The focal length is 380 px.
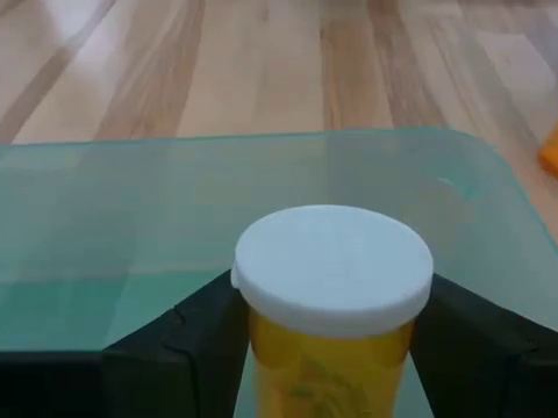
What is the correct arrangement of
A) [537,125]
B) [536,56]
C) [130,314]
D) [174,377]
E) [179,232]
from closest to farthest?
[174,377] → [130,314] → [179,232] → [537,125] → [536,56]

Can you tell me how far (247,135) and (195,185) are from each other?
47mm

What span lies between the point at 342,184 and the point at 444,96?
0.375 ft

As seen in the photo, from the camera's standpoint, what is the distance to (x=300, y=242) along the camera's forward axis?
8.5cm

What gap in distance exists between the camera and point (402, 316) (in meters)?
0.072

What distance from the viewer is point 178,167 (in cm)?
20.5

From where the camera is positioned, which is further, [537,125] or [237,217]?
[537,125]

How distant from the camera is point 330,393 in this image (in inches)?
3.14

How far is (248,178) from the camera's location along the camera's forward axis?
201 millimetres

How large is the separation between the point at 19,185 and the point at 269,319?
0.181 meters

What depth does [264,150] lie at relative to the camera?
0.216 m

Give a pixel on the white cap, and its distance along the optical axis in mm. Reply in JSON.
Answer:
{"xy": [333, 266], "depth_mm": 78}

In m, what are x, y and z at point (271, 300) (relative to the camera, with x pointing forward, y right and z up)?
(0.073, -0.001, -0.018)

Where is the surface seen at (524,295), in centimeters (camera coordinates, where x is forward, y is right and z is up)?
(15.9, 10.7, -3.8)

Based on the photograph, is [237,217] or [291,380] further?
[237,217]

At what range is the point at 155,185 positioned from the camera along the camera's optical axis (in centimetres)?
19.7

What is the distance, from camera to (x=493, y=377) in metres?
0.061

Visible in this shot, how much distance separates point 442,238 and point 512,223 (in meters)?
0.040
